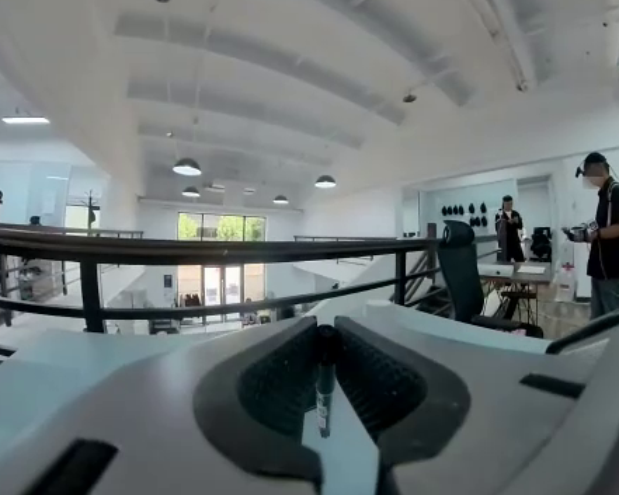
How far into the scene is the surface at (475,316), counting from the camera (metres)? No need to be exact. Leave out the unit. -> 0.9
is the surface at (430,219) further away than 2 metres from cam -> Yes.
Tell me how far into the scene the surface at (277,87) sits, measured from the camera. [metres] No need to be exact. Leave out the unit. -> 3.5
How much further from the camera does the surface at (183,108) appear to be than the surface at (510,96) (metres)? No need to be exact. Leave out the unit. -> 1.2
